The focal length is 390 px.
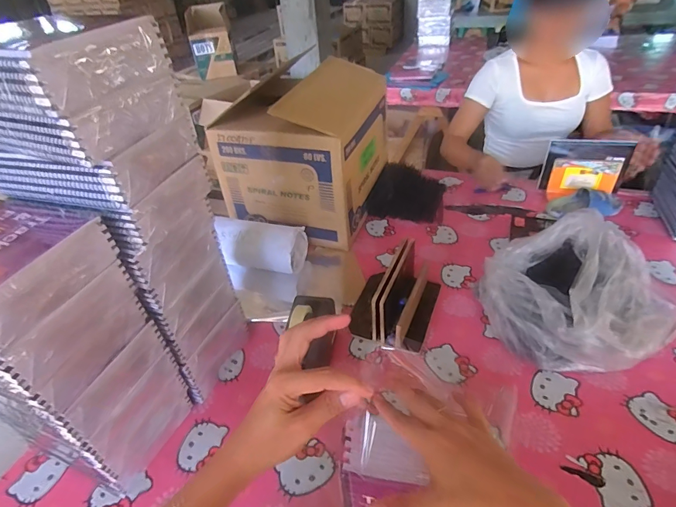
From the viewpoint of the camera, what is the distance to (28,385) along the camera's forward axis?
39.3 centimetres

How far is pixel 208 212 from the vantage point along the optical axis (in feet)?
1.975

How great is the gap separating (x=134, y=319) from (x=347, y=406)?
323mm

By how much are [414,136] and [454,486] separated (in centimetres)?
241.6

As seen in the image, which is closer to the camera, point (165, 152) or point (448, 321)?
point (165, 152)

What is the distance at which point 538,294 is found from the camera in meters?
0.649

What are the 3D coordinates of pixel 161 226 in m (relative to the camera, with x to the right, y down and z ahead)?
(-0.226, -0.035, 0.504)

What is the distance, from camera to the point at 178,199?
52.4 centimetres

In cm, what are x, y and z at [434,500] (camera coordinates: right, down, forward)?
(8.0, 20.3, 32.5)

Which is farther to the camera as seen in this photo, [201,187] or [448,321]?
[448,321]

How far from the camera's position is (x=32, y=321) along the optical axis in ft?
1.262

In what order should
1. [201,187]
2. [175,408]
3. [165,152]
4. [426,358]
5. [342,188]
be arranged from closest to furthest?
[165,152] → [201,187] → [175,408] → [426,358] → [342,188]

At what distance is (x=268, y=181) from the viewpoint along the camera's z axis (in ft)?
3.170

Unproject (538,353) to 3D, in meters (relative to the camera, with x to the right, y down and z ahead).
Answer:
(0.340, 0.170, 0.672)

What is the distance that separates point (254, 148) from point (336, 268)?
351 mm

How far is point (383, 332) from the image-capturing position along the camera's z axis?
2.426 ft

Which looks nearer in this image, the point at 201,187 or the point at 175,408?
the point at 201,187

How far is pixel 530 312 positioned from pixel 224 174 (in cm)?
75.9

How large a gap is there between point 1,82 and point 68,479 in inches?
22.54

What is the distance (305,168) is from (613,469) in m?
0.759

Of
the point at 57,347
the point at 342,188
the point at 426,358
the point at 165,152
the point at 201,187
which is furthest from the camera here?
the point at 342,188

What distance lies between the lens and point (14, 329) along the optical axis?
369 millimetres

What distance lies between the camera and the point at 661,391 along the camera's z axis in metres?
0.649
